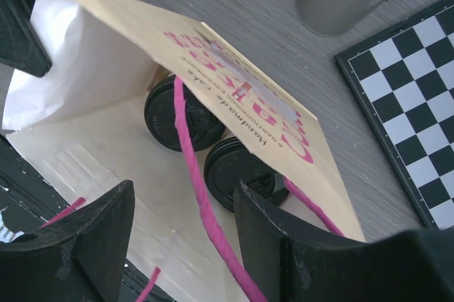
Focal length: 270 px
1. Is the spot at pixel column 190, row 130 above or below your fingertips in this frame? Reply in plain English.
In the frame, the spot at pixel column 190, row 130 is above the fingertips.
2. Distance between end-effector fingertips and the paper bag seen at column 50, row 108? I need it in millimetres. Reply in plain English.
111 mm in a straight line.
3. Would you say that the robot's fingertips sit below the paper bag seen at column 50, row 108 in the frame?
Yes.
